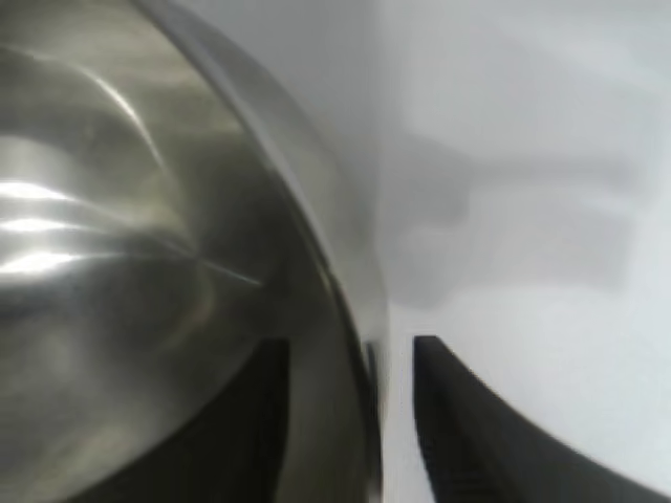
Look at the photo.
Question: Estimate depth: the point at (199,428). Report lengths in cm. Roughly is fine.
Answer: 8

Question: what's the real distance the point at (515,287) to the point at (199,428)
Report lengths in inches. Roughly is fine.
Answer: 4

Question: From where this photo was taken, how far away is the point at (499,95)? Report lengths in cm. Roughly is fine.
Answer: 14

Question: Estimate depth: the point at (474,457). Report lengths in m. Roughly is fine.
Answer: 0.08

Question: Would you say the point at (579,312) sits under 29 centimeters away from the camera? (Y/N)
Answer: Y

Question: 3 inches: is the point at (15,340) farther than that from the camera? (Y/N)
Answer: Y

